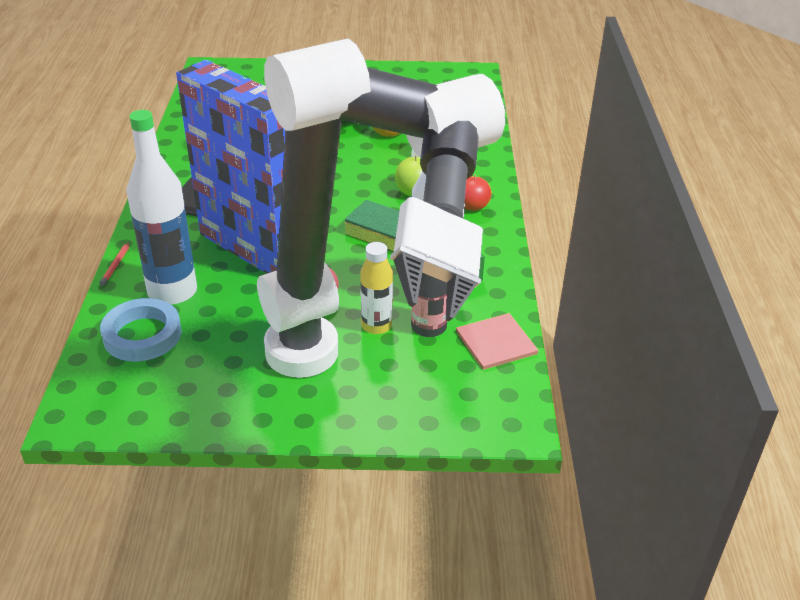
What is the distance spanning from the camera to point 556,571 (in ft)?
6.779

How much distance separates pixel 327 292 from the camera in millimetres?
1243

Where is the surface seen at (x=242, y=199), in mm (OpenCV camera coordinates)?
(-240, -153, 1420)

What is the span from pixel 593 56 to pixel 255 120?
10.192 feet

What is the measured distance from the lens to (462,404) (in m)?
1.264

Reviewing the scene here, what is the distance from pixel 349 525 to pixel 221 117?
1.133 m

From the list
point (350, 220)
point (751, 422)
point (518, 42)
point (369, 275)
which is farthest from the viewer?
point (518, 42)

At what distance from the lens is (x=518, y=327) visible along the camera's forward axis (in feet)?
4.519

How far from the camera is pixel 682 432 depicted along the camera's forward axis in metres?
1.427

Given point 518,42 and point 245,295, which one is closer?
point 245,295

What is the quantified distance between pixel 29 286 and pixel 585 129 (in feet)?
6.862

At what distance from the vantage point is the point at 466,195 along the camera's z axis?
5.218ft

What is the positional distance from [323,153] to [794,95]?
3.371 m

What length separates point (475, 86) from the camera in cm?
101.8

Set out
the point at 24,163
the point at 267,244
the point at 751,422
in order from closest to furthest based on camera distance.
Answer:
the point at 751,422
the point at 267,244
the point at 24,163

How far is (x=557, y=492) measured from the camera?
2236 mm

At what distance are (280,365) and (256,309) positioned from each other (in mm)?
154

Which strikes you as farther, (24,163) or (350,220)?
(24,163)

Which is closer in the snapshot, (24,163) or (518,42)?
(24,163)

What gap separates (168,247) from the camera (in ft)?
4.439

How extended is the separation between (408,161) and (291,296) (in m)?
0.493

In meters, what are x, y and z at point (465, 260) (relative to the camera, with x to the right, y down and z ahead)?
(0.066, -0.040, 0.943)

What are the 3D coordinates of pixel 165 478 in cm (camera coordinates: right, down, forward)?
(-56.7, 43.2, 225.1)
